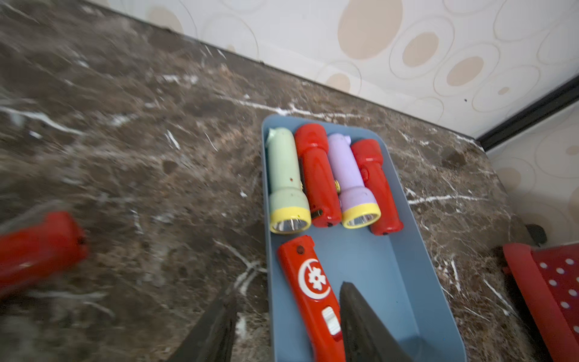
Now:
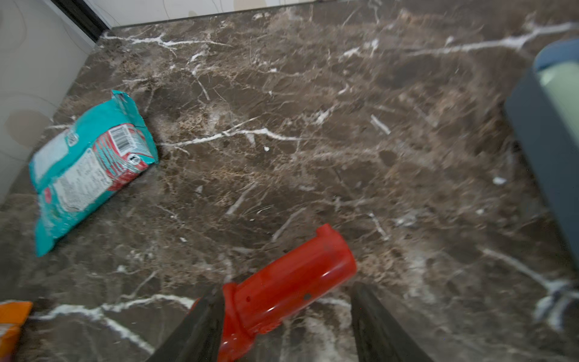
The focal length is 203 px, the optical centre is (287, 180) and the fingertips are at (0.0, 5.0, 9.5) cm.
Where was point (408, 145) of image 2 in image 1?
[189, 160]
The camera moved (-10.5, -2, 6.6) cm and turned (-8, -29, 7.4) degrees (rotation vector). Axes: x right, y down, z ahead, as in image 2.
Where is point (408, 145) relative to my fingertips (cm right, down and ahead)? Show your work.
Match in image 1: (189, 160)
Lens distortion: small
Corrected for the turn = (189, 160) rotated by (8, 29, -7.4) degrees = (294, 139)
Parallax in x = 294 − 408 = -114 px
Pixels from centre = 294 − 287 = 7 px
Depth = (focal length × move right − pixels from centre × move ahead) / parallax = (203 × (-10.5) − 7 × 6.6) / (-114) = (-2131.5 − 46.2) / (-114) = -2177.7 / (-114) = 19.1 cm
Right of the camera ≈ 11.4 cm
Down from the camera ≈ -3.1 cm
Offset = (right, down, depth) − fingertips = (11.4, -3.1, 19.1) − (0.0, 5.0, 9.5) = (11.4, -8.1, 9.6) cm
Between the fingers? no
